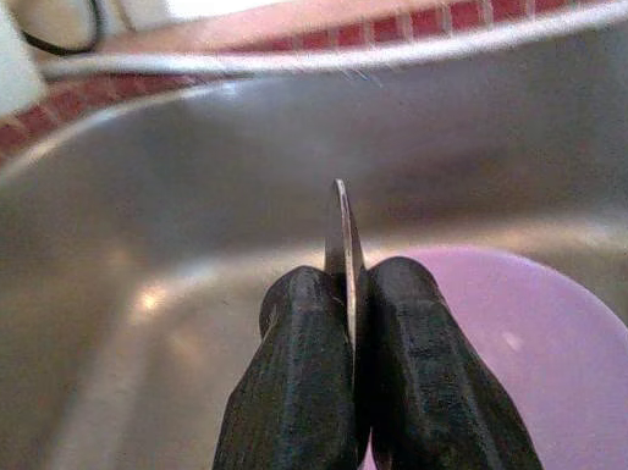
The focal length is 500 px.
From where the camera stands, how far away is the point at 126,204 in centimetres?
27.0

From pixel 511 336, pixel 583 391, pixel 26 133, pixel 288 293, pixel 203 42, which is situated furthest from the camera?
pixel 203 42

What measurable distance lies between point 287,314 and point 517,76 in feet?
0.597

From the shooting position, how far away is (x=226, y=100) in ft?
0.786

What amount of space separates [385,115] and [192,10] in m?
0.149

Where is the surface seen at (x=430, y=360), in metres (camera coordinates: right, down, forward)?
(0.015, 0.016, 0.064)

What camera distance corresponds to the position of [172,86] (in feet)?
0.813

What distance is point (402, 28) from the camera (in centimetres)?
22.7

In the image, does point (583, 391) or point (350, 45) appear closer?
point (583, 391)

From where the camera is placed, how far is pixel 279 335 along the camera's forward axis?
70 mm

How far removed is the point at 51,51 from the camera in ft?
0.971

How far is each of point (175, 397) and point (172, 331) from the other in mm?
40

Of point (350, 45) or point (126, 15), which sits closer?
point (350, 45)

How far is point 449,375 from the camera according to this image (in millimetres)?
62

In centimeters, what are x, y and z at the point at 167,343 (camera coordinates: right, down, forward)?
(-8.7, 6.5, 29.0)

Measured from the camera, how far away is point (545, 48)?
7.99 inches

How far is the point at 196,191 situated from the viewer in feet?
0.886

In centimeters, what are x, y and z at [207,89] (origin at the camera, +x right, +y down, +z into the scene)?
(-5.2, -7.0, 24.0)

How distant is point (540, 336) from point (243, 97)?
0.570 feet

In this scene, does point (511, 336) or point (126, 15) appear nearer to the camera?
point (511, 336)

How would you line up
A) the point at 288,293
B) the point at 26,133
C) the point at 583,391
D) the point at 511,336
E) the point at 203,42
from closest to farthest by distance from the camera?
the point at 288,293 < the point at 583,391 < the point at 511,336 < the point at 26,133 < the point at 203,42

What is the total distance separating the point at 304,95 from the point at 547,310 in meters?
0.148

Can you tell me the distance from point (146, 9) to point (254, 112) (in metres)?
0.122
